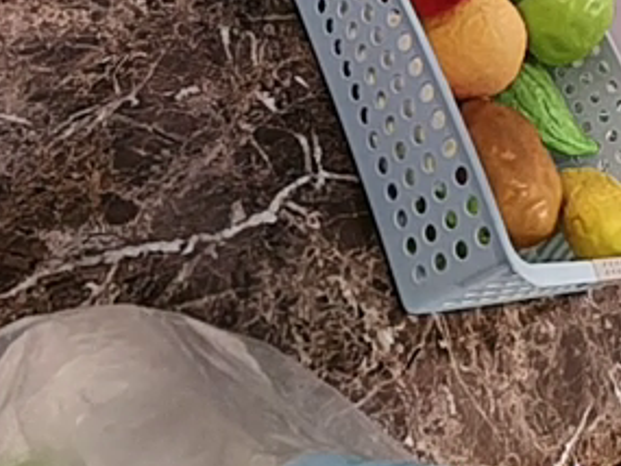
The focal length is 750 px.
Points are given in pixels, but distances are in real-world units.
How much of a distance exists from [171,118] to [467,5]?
18.2cm

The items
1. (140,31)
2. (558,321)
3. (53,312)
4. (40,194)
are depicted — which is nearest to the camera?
(53,312)

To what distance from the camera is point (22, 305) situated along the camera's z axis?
27.6 cm

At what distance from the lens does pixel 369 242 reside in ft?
1.28

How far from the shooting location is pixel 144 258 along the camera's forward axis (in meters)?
0.32

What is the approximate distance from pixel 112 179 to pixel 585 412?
31.3 centimetres

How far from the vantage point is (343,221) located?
15.22 inches

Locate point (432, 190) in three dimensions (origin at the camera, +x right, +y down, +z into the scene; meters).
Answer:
(0.058, -0.021, 0.354)

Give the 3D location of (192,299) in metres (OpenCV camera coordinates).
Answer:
(-0.051, 0.029, 0.319)

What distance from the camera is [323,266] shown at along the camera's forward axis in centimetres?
36.6

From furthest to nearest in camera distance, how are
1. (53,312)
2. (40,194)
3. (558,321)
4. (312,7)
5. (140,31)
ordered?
(558,321), (312,7), (140,31), (40,194), (53,312)

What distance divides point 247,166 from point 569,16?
23.0 cm

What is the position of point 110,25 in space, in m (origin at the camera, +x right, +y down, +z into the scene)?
(-0.098, -0.106, 0.358)

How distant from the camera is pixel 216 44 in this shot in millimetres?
392

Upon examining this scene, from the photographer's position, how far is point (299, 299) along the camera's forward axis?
35.0cm

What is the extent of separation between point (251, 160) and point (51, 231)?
113 mm

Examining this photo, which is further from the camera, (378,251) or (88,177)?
(378,251)

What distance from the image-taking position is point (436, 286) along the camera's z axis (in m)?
0.36

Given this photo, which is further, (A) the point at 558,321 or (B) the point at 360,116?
(A) the point at 558,321

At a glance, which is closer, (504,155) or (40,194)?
(40,194)

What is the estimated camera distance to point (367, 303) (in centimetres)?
37.3

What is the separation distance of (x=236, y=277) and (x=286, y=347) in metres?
0.04

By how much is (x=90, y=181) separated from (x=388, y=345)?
165 millimetres
